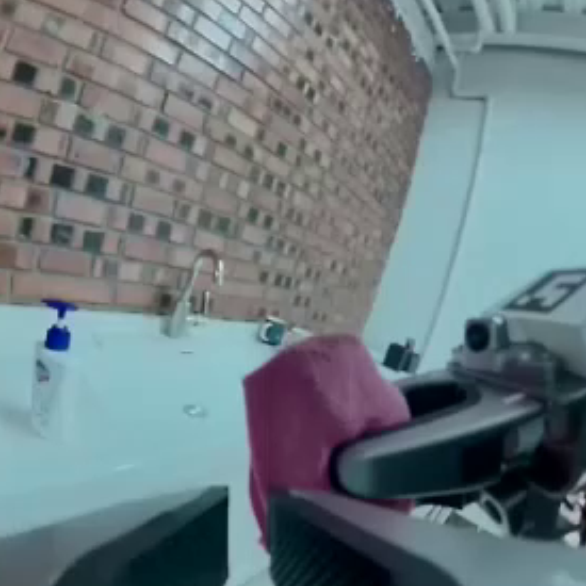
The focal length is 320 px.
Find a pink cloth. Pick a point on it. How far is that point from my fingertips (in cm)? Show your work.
Where the fingertips would meet: pixel (269, 486), depth ≈ 11.0 cm
Pink cloth: pixel (322, 393), depth ≈ 13.9 cm
Ahead = object depth - fingertip depth = 13.9 - 11.0 = 2.9 cm
Right of the fingertips ≈ 2.5 cm
Down from the fingertips ≈ -2.9 cm
Total distance = sqrt(ahead^2 + right^2 + down^2) = sqrt(2.9^2 + 2.5^2 + (-2.9)^2) = 4.8 cm
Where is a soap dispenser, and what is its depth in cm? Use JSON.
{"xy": [54, 380], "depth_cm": 34.1}
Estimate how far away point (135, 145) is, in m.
0.665
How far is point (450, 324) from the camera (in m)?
1.581
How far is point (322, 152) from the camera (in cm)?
111.0
